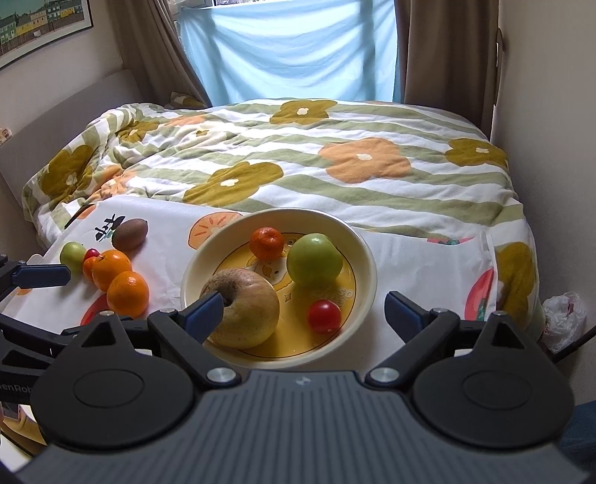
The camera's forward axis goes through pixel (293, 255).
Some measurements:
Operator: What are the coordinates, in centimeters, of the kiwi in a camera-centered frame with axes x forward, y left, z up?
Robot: (35.4, 25.4, -1.1)
